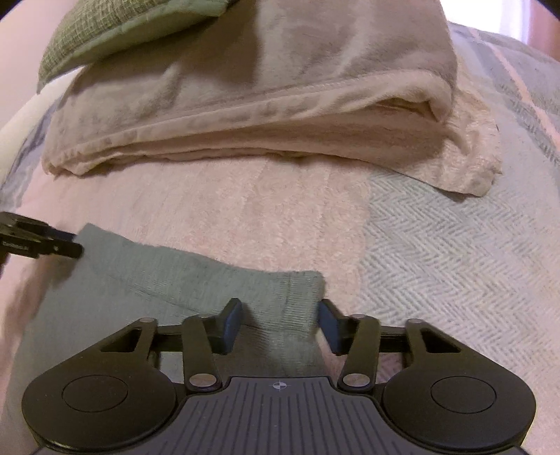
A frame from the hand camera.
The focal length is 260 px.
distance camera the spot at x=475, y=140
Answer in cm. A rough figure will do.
It's roughly 13cm from the lens.
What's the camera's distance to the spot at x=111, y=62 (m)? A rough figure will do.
Around 0.23m.
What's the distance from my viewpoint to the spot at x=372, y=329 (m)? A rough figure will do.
It's 0.08m away.
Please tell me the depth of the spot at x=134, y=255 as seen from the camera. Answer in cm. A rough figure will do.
Looks like 18cm.
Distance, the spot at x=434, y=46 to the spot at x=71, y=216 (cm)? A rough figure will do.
Roughly 45cm.
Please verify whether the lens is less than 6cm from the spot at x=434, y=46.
nope
